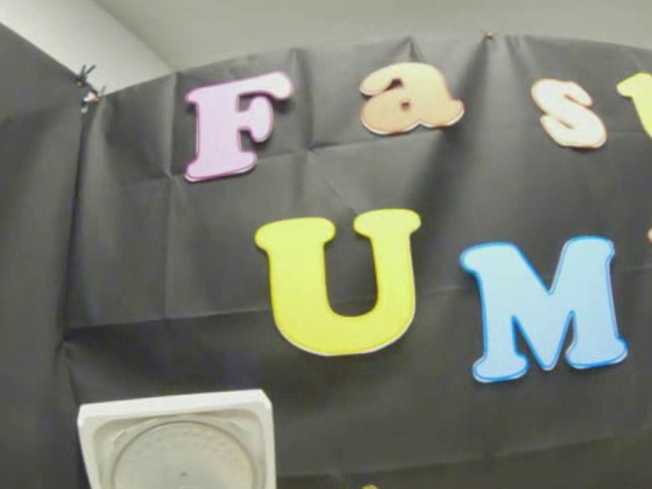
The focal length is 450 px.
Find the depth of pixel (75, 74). roughly 1.192 m
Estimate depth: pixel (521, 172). roughly 0.958 m
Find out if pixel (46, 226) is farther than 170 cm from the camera no
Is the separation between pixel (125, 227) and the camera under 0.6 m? no
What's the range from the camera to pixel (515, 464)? roughly 0.764 m
